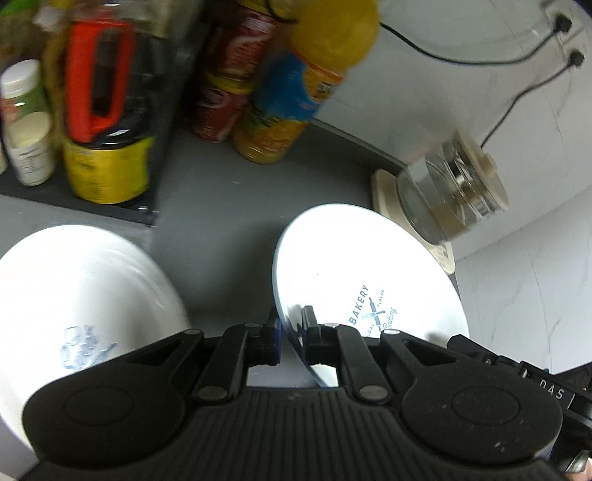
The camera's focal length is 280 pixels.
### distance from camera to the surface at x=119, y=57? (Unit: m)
I'd estimate 0.115 meters.

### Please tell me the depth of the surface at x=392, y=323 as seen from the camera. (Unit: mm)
It's 203 millimeters away.

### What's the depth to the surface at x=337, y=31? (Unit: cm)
It's roughly 20.0 centimeters from the lens.

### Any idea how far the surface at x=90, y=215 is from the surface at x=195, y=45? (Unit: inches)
Best guess: 8.0 inches.

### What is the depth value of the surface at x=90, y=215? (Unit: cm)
It's about 22.4 centimeters away.

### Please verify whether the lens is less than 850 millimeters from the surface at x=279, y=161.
yep

